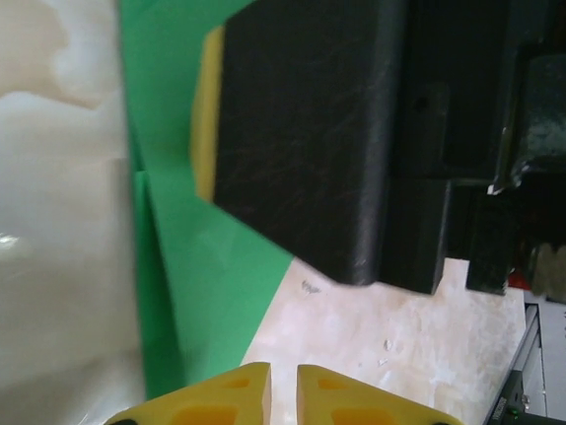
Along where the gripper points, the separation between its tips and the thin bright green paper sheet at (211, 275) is 3.9 centimetres.
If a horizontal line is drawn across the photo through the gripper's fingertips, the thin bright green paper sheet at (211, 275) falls above it.
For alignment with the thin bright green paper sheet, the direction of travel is left.
